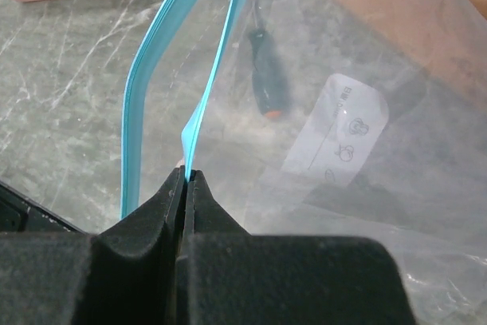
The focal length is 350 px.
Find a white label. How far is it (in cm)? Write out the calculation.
Pixel: (335, 129)
Opposite edges: (315, 179), (366, 85)
Size in the image = √((366 - 315)² + (179 - 85)²) = 107 px
Real size ≈ 9.6 cm
Distance = focal length × real size / size in the image = 350 × 9.6 / 107 = 31.4 cm
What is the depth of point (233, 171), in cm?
34.5
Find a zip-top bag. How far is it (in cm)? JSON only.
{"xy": [430, 206], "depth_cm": 28.1}
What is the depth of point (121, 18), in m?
0.417
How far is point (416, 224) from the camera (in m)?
0.283
